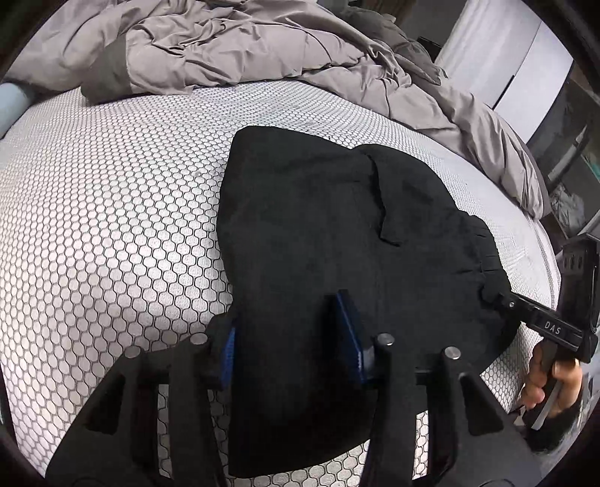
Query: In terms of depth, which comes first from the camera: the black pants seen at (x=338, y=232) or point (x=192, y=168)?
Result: black pants seen at (x=338, y=232)
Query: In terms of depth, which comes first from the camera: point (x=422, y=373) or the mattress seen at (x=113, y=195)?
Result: point (x=422, y=373)
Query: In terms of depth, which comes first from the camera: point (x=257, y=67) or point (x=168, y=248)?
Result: point (x=168, y=248)
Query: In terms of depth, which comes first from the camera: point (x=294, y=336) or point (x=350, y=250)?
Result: point (x=294, y=336)
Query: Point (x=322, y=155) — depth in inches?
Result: 8.0
